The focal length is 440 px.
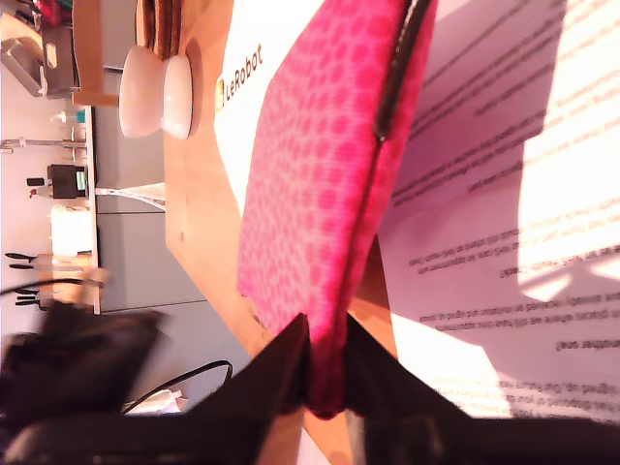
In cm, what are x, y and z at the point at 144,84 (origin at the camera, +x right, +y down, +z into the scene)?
(-23.9, -20.9, 61.4)

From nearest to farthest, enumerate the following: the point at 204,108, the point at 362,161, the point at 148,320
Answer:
the point at 362,161 → the point at 148,320 → the point at 204,108

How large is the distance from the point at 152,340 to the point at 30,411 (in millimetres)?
68

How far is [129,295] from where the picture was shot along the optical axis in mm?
2578

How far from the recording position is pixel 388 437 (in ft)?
0.246

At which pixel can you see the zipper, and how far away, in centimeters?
[395,74], 11.0 centimeters

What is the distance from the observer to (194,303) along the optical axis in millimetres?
2743

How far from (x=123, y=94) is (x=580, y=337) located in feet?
2.057

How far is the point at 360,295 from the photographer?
0.240m

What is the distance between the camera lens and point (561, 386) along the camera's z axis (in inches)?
5.31

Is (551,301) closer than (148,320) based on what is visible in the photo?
Yes

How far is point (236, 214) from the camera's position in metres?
0.457

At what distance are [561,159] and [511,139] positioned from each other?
0.068 ft

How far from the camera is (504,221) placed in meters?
0.153

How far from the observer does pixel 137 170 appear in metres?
2.507

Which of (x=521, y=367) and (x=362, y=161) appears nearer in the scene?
(x=362, y=161)

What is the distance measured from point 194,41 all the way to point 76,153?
8.031 feet

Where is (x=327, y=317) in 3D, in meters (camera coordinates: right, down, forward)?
(0.003, 0.021, 0.111)
